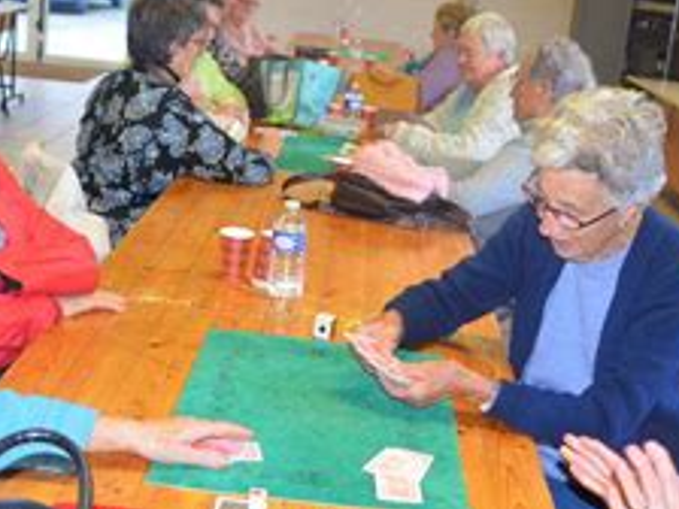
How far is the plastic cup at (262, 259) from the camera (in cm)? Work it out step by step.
Edges: (264, 229), (258, 283)
Real size ≈ 13.2 cm
Size in the image = √((264 − 258)² + (283 − 229)²) = 54 px
Focal length ≈ 1100 px
Depth = focal length × real size ÷ size in the image = 1100 × 13.2 ÷ 54 = 268.9 cm
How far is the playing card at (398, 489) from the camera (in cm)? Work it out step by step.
Edges: (374, 487), (422, 492)
Real size ≈ 7.4 cm
Size in the image = √((422 − 374)² + (492 − 487)²) = 48 px
Depth = focal length × real size ÷ size in the image = 1100 × 7.4 ÷ 48 = 169.6 cm
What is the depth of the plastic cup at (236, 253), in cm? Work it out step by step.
Edges: (236, 226), (236, 281)
Real size ≈ 13.3 cm
Size in the image = 281 − 226 = 55 px
Depth = focal length × real size ÷ size in the image = 1100 × 13.3 ÷ 55 = 266.0 cm
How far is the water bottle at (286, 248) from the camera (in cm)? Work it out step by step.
Edges: (292, 199), (283, 297)
Real size ≈ 22.9 cm
Size in the image = √((292 − 283)² + (297 − 199)²) = 98 px
Depth = focal length × real size ÷ size in the image = 1100 × 22.9 ÷ 98 = 257.0 cm
